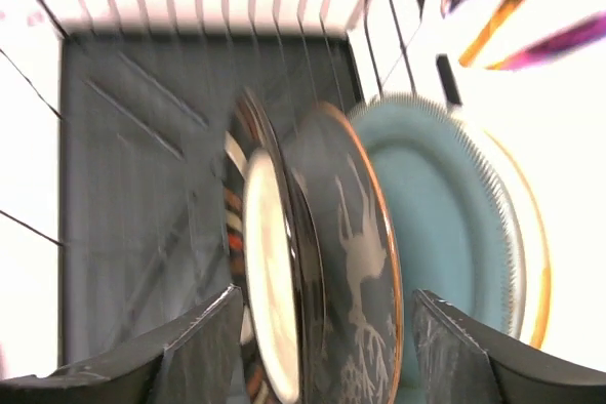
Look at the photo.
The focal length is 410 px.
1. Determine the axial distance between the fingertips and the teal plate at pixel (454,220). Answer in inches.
In the gripper's forward direction, the gap from the tips to the teal plate at pixel (454,220) measures 2.8 in.
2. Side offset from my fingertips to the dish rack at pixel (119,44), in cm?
Laterally, the dish rack at pixel (119,44) lies away from the gripper tips by 20.8 cm to the left.
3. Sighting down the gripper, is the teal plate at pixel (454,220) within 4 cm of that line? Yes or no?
no
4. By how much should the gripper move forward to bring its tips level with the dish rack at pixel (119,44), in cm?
The axial distance from the jaws to the dish rack at pixel (119,44) is 32.8 cm.
